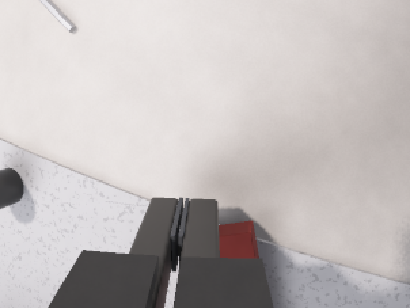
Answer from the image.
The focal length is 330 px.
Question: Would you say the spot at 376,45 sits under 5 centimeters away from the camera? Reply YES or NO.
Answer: NO

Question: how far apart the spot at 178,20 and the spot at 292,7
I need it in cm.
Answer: Roughly 5.2 centimeters

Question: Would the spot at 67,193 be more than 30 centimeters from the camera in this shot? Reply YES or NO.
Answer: NO

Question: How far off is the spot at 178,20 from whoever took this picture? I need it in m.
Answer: Roughly 0.144 meters

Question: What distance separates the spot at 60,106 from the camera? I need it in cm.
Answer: Roughly 16.1 centimeters

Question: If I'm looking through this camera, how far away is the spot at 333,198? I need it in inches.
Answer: Roughly 5.6 inches

